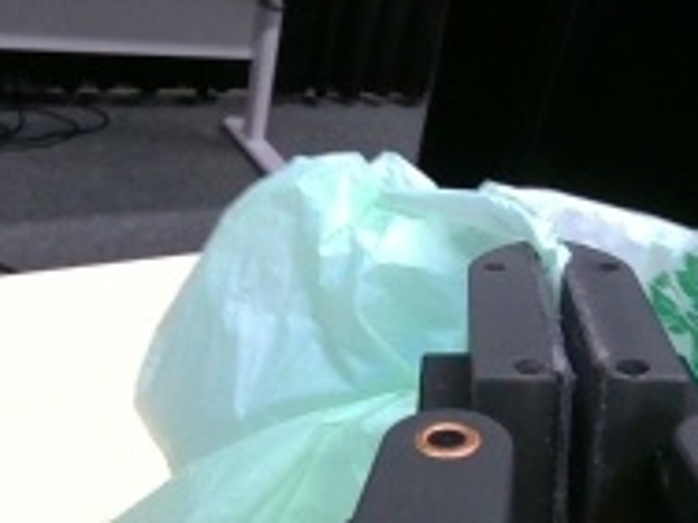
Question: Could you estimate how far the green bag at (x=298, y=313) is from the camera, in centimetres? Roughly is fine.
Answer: I'd estimate 16 centimetres.

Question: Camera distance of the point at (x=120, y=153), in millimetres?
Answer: 2118 millimetres or so.

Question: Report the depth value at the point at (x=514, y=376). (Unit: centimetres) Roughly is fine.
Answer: That's 8 centimetres.

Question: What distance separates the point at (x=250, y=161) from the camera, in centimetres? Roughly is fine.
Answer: It's about 222 centimetres away.

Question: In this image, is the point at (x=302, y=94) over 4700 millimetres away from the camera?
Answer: No.

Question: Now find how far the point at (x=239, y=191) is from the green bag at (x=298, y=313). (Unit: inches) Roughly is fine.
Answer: 76 inches

